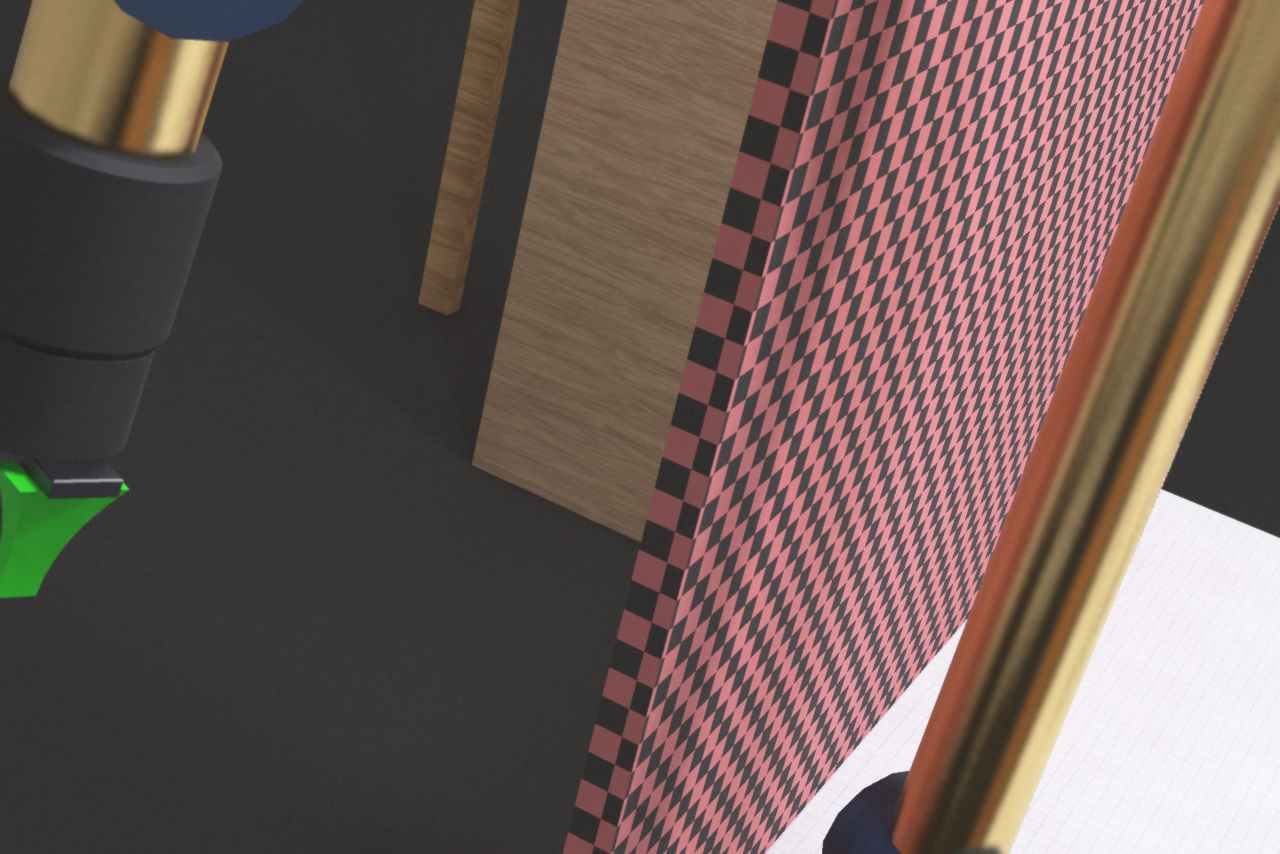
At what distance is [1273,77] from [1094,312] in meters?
0.110

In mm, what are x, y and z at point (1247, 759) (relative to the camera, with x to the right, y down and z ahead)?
(371, 203, 1329)

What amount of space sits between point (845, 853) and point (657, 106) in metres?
1.700

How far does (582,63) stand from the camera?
2.563 meters

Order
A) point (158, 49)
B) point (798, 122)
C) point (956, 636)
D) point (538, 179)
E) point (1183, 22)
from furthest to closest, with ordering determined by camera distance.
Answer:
point (538, 179) → point (956, 636) → point (1183, 22) → point (798, 122) → point (158, 49)

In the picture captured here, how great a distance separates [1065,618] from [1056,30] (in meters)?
0.305

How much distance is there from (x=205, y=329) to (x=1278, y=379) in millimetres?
1832

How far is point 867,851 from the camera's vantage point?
3.016 feet

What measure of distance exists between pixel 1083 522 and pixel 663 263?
1.790 m

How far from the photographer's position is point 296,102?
387.5cm

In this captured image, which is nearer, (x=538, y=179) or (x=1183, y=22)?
(x=1183, y=22)

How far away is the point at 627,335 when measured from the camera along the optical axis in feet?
8.702

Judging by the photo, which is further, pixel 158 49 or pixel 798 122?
pixel 798 122

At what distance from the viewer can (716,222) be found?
254.7 cm

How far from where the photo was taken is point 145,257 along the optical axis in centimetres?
57.7

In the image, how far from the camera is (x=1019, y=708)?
0.864 meters

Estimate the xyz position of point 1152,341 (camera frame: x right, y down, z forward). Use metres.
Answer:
(0.187, -0.031, 0.796)

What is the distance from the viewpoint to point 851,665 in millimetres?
1150

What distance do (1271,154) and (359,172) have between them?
2980 mm

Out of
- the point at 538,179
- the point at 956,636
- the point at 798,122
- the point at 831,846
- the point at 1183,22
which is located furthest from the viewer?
the point at 538,179

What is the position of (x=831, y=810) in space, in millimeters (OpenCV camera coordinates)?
(104, 209, 1189)

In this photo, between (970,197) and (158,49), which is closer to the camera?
(158,49)

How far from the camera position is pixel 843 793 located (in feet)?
3.954
